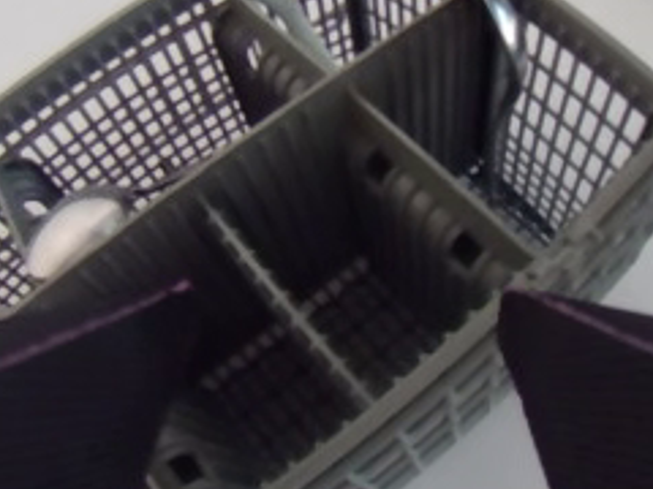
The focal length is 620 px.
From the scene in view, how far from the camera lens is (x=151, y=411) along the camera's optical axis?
102 millimetres

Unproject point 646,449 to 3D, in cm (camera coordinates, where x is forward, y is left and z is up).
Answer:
(6.9, -4.0, -2.8)

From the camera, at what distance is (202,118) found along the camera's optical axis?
222mm

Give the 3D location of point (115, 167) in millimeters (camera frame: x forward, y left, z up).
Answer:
(218, 78, 27)

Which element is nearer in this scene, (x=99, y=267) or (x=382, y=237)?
(x=99, y=267)

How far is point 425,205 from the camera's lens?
6.80 inches

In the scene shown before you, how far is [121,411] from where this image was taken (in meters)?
0.090

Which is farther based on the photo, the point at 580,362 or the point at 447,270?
the point at 447,270

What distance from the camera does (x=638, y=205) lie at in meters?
0.155

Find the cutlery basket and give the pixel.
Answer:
[591,167]

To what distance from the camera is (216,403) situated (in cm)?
23.0

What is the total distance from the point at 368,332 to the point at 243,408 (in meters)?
0.056

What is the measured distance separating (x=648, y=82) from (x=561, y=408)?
100mm

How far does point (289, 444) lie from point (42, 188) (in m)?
0.127

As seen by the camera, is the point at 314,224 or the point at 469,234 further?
the point at 314,224

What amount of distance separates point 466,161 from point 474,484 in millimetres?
122

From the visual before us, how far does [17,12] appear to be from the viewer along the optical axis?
1.254 ft

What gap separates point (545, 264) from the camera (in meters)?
0.138
